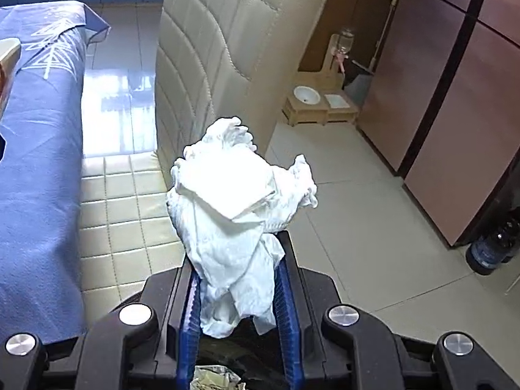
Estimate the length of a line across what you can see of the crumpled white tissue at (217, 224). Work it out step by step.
Actual size: about 3.6 cm
Opposite edges: (167, 207), (282, 247)
Size in pixels = sqrt((282 - 167)^2 + (247 - 207)^2) = 122 px
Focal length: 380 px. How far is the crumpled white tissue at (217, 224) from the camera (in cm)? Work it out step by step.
Depth = focal length * actual size / size in pixels = 380 * 3.6 / 122 = 11.2 cm
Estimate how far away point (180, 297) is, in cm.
8.6
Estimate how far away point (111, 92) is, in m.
1.894
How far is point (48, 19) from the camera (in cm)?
55.9
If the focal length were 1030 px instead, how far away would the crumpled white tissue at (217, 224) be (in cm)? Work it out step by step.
Depth = focal length * actual size / size in pixels = 1030 * 3.6 / 122 = 30.4 cm
